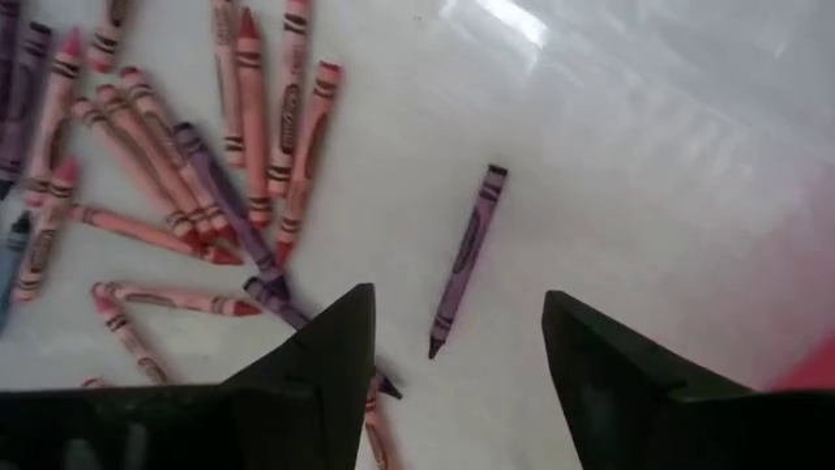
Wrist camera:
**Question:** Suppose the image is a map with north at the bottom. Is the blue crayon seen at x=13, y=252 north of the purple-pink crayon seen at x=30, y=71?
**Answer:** yes

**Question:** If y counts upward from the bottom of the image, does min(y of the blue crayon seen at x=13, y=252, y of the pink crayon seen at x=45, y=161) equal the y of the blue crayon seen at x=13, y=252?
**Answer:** yes

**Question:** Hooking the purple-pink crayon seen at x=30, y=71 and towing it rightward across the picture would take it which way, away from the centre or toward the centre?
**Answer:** toward the centre

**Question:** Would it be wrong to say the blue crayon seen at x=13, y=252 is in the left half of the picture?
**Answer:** no

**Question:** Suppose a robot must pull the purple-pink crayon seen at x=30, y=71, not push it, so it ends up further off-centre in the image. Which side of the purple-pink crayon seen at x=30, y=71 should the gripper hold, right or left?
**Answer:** left

